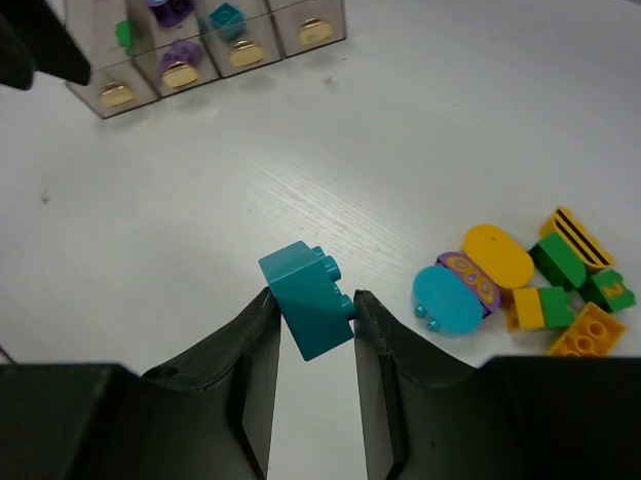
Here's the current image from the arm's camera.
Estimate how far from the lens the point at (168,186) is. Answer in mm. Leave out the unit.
444
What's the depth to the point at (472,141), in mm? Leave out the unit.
411
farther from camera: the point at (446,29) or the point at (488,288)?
point at (446,29)
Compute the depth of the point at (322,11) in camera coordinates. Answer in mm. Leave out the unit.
437
